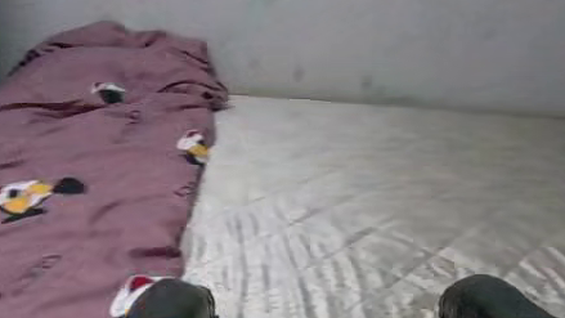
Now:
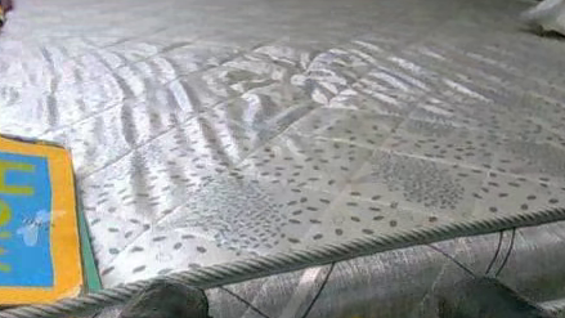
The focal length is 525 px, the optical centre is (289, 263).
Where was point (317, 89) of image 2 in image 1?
out of view
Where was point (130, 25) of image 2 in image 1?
[317, 185]
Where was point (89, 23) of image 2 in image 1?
[279, 177]
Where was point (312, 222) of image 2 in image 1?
out of view
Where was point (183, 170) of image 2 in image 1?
out of view
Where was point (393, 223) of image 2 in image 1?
out of view
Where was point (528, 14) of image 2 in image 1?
out of view
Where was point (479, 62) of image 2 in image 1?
out of view
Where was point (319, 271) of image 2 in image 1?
out of view
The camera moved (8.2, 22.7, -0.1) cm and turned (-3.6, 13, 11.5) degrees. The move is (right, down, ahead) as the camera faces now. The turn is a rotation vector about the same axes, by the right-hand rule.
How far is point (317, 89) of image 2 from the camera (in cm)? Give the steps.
Same point in image 1: out of view, so can't triangulate
Depth by eye: about 62.3 cm
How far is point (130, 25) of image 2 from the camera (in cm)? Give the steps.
Same point in image 1: (317, 185)
Lens distortion: small
Corrected for the turn = (317, 185) rotated by (3.6, -13, -11.5) degrees = (177, 157)
Disparity in y = 157 - 25 = 132 px
Pixels from centre = 157 - 263 = -106 px
Depth = (focal length * move down - pixels from centre * move ahead) / disparity = (525 * 22.7 - (-106) * (-0.1)) / 132 = (11917.5 - 10.6) / 132 = 11906.9 / 132 = 90.2 cm
